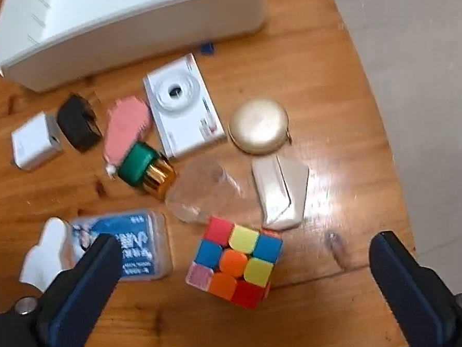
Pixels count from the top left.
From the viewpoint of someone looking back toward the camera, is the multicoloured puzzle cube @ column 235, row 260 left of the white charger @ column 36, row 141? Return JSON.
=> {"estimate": "yes"}
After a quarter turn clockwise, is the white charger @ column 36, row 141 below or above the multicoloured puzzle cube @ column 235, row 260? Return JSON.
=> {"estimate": "above"}
